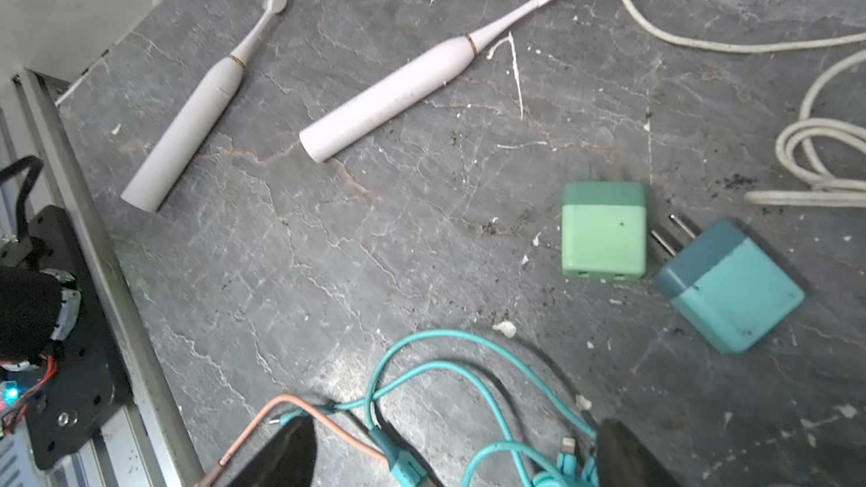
Operator: Sweeping your gaze from the left side of the picture, which of the strapped coil or the green adapter at x=603, y=240 would you notice later?
Robot: the strapped coil
Operator: To switch this shot from landscape to portrait, suppose you rotate it a quarter turn to the right, clockwise. Would the blue adapter at x=729, y=286 then sit above or below the strapped coil?
Robot: above
Operator: Panning which way, right or left, would be sensible if you want the blue adapter at x=729, y=286 centred in the shot?
Robot: right
